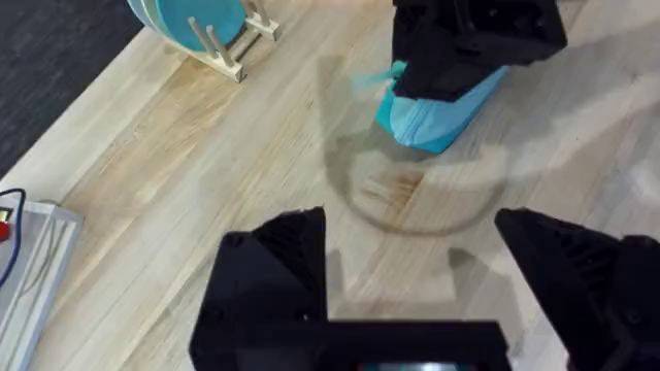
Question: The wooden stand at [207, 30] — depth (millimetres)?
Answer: About 376 millimetres

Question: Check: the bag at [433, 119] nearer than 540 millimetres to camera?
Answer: Yes

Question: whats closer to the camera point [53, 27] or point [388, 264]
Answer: Point [388, 264]

